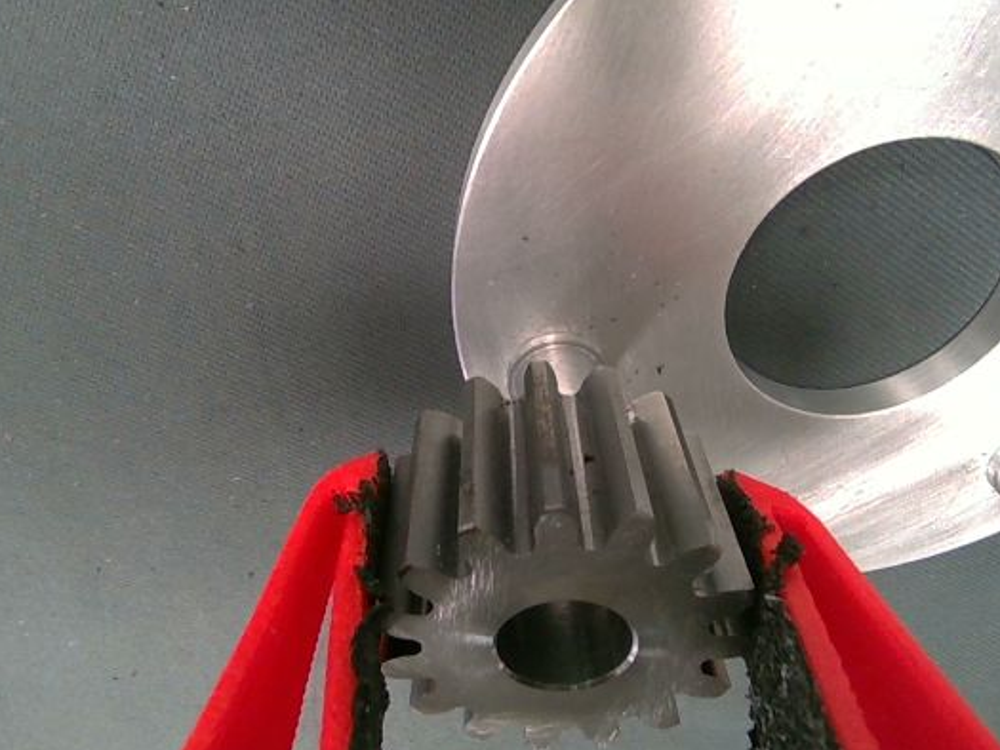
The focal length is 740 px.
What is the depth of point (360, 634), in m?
0.070
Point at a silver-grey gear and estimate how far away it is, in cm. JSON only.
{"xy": [570, 585], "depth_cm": 7.5}
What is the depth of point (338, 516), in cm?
7.9
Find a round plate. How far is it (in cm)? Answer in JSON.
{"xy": [820, 4], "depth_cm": 9.4}
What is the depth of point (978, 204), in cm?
11.7
